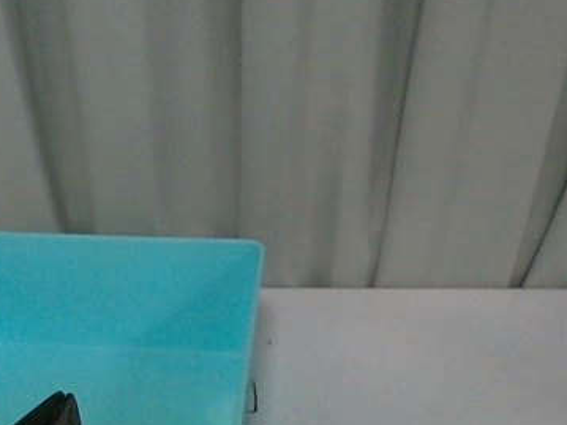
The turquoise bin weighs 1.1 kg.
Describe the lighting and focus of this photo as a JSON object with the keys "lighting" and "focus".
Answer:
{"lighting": "dim", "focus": "slightly soft"}
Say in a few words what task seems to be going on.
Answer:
Possibly reaching into or over a bin
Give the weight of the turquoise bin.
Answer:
1.1 kg
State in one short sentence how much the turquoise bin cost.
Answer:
The photo can't tell me what the bin cost.
Say the depth of the teal box near column 248, row 335. (Unit: mm)
Answer:
385
